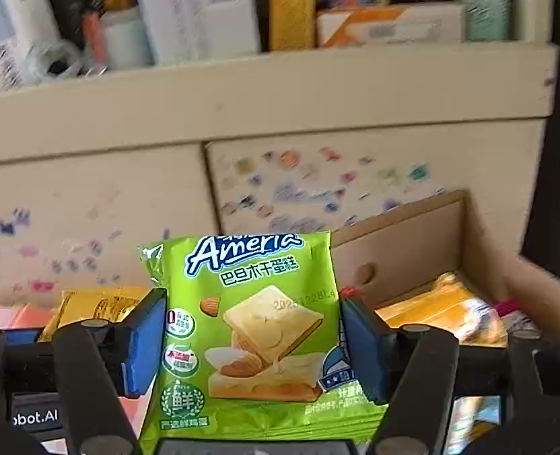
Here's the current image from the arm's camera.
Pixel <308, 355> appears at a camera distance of 0.131 meters.
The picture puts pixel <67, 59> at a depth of 0.364 meters.
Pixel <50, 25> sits 0.367 meters from the camera.
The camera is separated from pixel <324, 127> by 0.353 meters.
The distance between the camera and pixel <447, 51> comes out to 0.320 meters.
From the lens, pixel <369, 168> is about 0.371 meters away.
